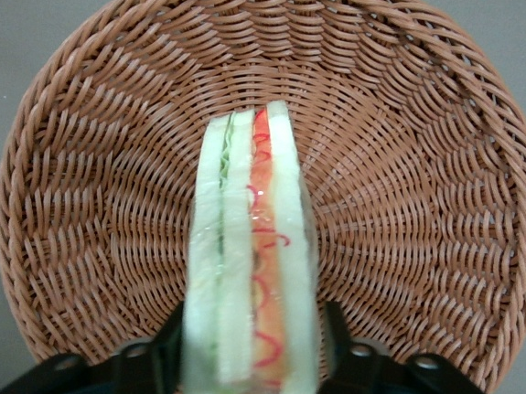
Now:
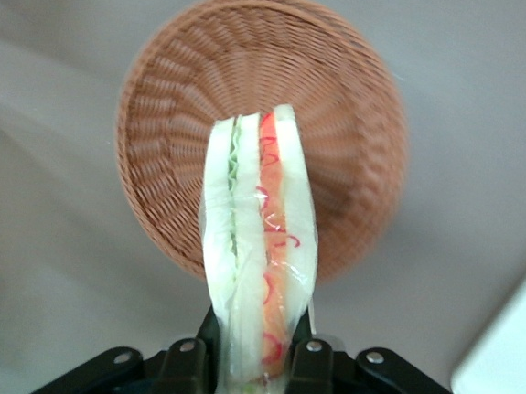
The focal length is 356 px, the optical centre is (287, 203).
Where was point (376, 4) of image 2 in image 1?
[490, 34]
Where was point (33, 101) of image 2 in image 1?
out of view
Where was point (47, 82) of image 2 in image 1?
out of view
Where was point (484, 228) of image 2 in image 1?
out of view
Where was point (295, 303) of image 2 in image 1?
moved
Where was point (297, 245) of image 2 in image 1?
moved
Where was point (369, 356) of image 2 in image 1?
on the gripper
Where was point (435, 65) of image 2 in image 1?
out of view
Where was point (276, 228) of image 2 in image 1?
moved
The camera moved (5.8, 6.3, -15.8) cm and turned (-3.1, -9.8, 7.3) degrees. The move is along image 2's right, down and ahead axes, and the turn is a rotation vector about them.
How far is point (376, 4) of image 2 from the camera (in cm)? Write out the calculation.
In image 1: (490, 34)
Lens distortion: small
Corrected for the turn = (490, 34) rotated by (3.1, 9.8, -7.3) degrees = (559, -46)
Disparity in x = 559 - 376 = 183 px
Pixels from centre = 559 - 287 = 272 px
Depth = (focal length · move right - pixels from centre · move ahead) / disparity = (356 · 5.8 - 272 · (-15.8)) / 183 = (2064.8 - (-4297.6)) / 183 = 6362.4 / 183 = 34.8 cm
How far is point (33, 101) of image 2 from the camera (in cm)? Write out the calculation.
In image 1: out of view, so can't triangulate
Depth ≈ 43.8 cm
